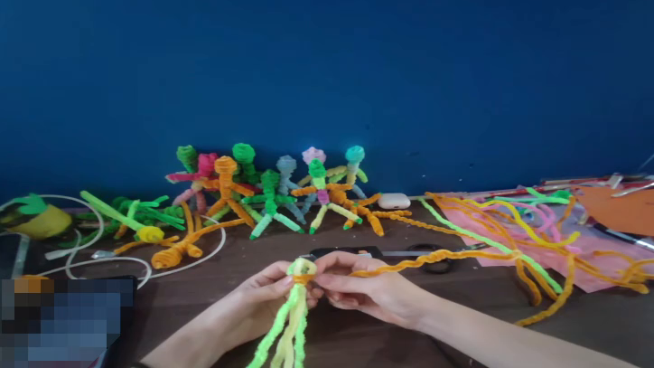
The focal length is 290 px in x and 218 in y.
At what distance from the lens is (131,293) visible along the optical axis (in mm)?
294

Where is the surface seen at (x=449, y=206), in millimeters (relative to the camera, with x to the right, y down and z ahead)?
(205, 53, 483)

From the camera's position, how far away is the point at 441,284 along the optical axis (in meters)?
0.324

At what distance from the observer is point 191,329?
0.690 ft

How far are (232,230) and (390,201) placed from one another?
10.08 inches

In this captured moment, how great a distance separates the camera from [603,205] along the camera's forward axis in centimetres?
46.4

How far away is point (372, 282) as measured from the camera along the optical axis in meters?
0.221

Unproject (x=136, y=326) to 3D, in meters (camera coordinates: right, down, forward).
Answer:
(-0.192, 0.186, 0.253)

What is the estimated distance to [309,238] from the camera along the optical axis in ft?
1.323

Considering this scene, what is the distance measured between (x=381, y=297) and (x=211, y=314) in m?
0.147

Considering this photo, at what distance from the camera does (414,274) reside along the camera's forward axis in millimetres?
331

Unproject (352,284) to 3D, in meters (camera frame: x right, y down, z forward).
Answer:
(0.022, 0.111, 0.222)

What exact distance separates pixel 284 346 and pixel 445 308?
0.139 metres

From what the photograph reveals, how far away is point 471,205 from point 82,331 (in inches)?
21.43

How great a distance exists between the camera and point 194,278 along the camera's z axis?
0.321 meters

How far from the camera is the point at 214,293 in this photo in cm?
29.8

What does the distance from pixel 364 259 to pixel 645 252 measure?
417 mm

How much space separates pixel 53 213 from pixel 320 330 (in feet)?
1.290
